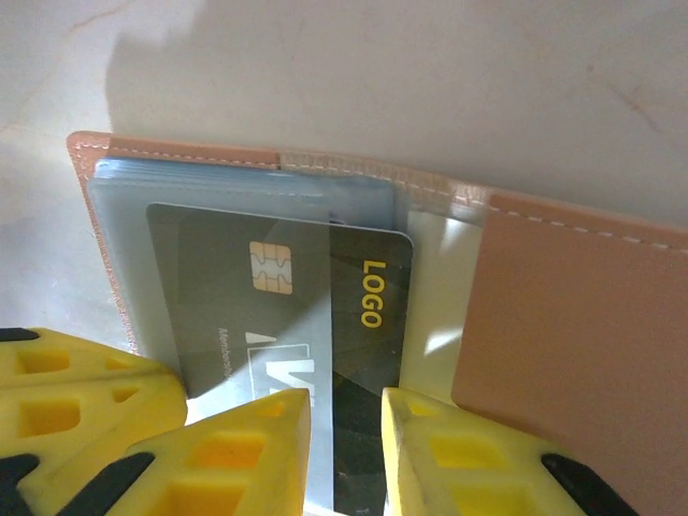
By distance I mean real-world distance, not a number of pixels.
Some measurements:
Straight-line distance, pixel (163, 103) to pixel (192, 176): 2.4 centimetres.
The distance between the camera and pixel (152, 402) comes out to 9.5 centimetres.
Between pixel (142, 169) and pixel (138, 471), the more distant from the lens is pixel (142, 169).
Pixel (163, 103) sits 9.4 centimetres from the camera.
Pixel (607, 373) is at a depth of 6.9 centimetres.
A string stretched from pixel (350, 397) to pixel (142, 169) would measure 6.6 centimetres.
